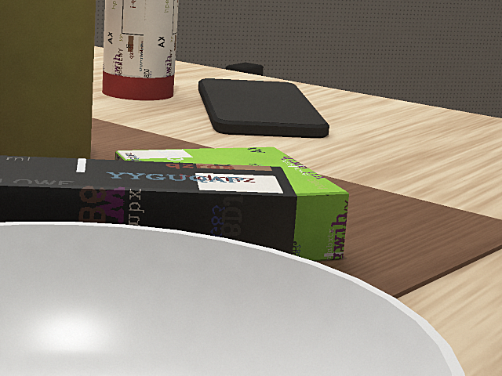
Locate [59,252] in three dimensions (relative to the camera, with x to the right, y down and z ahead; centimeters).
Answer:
(-5.8, 1.9, 34.6)

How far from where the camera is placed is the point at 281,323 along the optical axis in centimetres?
32.4

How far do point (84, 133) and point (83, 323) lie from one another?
0.23 m

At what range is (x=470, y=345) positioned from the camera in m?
0.38

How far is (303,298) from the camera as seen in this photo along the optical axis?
325 mm

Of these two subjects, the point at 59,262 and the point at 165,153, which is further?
the point at 165,153

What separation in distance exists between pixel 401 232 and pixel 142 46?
297 mm

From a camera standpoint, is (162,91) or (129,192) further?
(162,91)

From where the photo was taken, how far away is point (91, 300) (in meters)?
0.34

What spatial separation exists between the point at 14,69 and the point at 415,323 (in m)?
0.28

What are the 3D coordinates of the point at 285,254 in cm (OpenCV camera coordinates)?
(1.0, 1.9, 33.6)

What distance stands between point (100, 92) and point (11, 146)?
0.24m

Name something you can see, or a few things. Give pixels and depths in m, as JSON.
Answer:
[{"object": "phone", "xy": [260, 109], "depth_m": 0.704}]

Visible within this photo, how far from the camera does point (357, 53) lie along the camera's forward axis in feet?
11.77

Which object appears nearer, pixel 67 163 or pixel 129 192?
pixel 129 192

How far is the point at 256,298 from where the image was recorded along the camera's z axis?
332mm

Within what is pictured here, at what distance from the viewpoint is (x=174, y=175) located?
39.5 cm

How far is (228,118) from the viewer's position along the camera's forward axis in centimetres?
67.0
